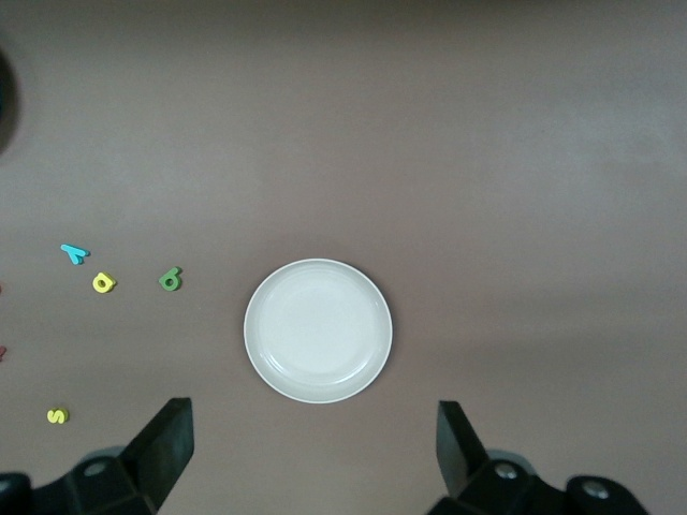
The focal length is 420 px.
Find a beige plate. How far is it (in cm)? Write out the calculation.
Location: (318, 332)
Edges: (244, 331), (392, 331)
Apparent size = 392 - 244 = 148 px
Real size: about 19.8 cm
Distance = focal length * real size / apparent size = 420 * 19.8 / 148 = 56.2 cm
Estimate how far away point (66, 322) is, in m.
0.59
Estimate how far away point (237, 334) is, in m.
0.58
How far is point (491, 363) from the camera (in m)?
0.57
